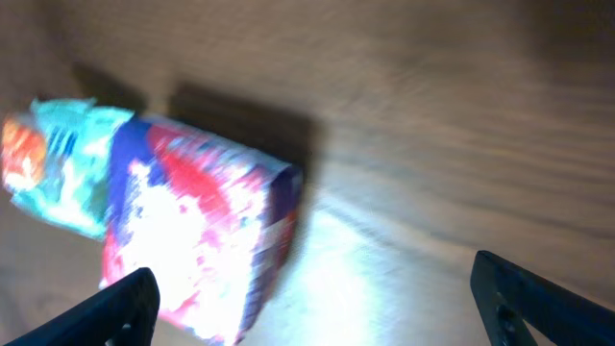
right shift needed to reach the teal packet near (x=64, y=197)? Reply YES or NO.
NO.
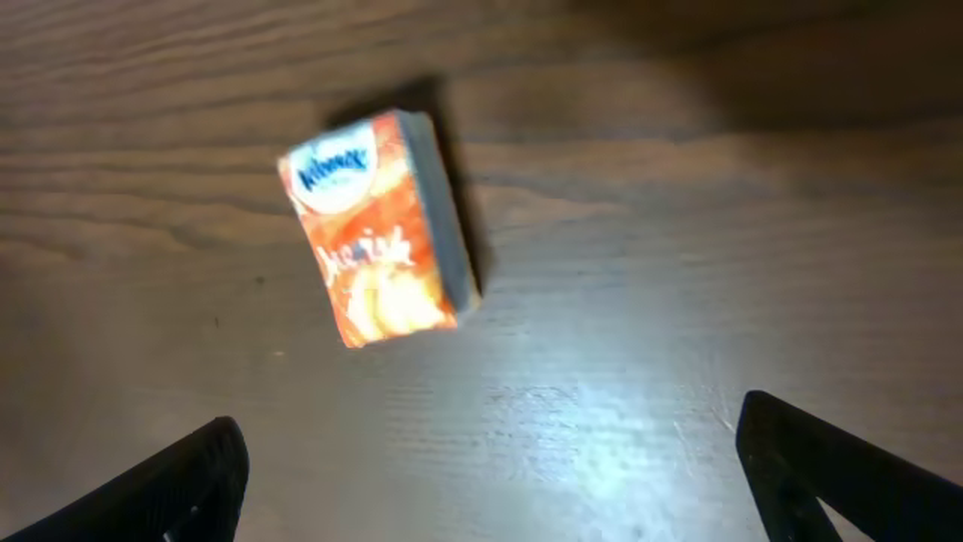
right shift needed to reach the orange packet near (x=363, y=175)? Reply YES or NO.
NO.
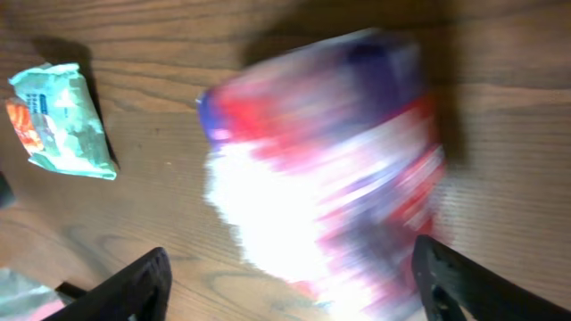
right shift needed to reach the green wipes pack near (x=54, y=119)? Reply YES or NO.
NO.
